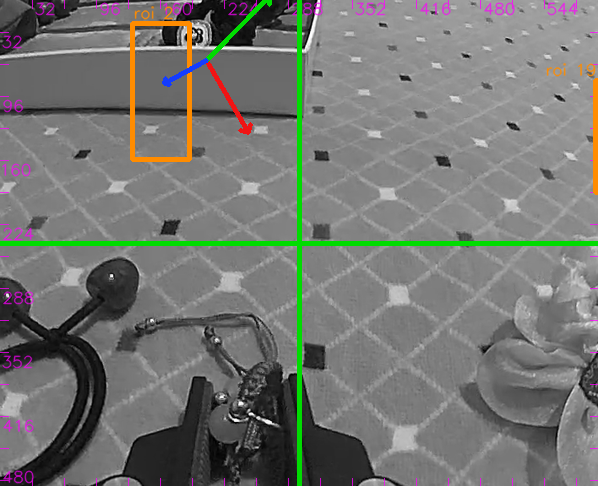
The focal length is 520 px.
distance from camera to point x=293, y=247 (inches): 6.9
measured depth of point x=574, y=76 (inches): 12.9
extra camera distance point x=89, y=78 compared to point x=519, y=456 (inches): 4.8
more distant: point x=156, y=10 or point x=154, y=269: point x=156, y=10
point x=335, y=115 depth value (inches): 9.9
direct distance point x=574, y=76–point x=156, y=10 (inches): 12.9
